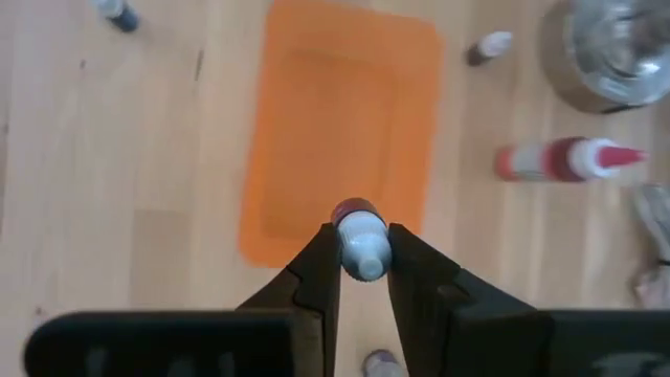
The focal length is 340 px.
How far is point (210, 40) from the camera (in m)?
0.283
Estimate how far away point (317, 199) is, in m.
0.299
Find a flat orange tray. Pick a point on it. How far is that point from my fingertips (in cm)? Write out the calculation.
Where the fingertips would meet: pixel (368, 247), depth ≈ 10.9 cm
Flat orange tray: pixel (345, 115), depth ≈ 30.1 cm
Ahead = object depth - fingertip depth = 30.1 - 10.9 = 19.2 cm
Right of the fingertips ≈ -0.1 cm
Down from the fingertips ≈ -8.4 cm
Distance = √(ahead² + right² + down²) = √(19.2² + (-0.1)² + (-8.4)²) = 21.0 cm
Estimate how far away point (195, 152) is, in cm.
28.4
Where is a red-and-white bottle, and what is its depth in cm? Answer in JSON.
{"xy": [566, 158], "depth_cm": 24.3}
